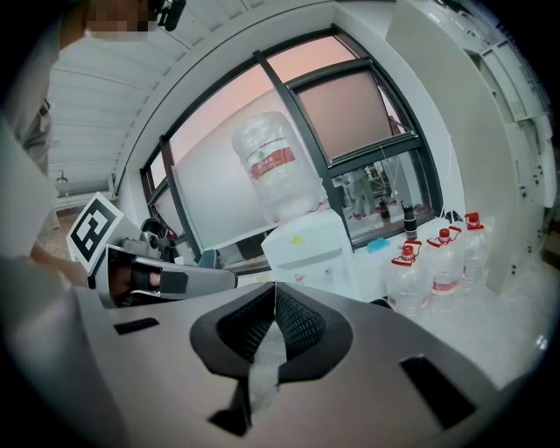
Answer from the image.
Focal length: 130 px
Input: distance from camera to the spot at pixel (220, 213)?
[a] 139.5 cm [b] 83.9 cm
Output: a
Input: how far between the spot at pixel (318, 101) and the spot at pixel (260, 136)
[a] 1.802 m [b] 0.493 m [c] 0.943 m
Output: c
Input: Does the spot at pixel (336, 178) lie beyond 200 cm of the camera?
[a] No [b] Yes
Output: a
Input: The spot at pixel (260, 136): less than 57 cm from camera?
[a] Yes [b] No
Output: a
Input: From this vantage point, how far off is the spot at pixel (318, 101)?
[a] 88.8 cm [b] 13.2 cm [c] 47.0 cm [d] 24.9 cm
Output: a
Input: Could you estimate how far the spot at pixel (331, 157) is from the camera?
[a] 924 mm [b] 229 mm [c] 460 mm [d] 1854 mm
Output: a
